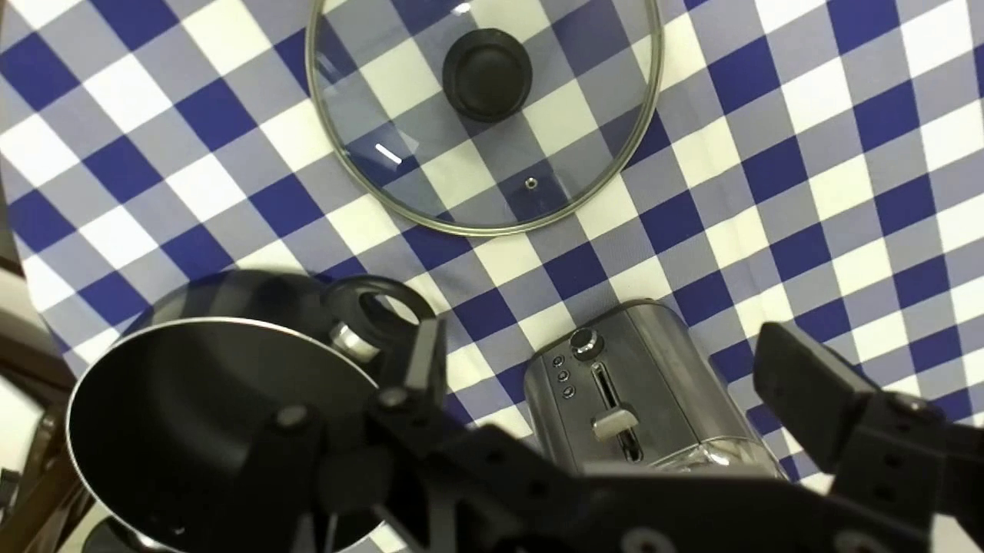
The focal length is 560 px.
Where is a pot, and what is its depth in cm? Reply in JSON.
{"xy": [257, 342], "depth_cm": 49.6}
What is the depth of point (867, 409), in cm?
11.5
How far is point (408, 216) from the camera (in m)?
0.45
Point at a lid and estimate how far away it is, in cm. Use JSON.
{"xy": [483, 94], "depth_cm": 37.2}
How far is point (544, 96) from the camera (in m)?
0.42
